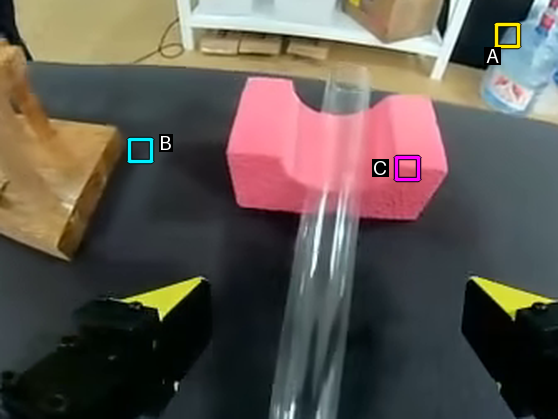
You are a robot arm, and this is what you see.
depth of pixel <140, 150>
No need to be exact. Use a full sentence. The camera sees pixel <140, 150> at a depth of 171 mm.
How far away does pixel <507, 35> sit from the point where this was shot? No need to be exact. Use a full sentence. The distance from the camera to pixel <507, 35> is 1065 mm.
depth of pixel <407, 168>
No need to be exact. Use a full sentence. Pixel <407, 168> appears at a camera distance of 122 mm.
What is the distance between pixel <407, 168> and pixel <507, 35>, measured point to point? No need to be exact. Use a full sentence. Between pixel <407, 168> and pixel <507, 35>, the distance is 1442 mm.
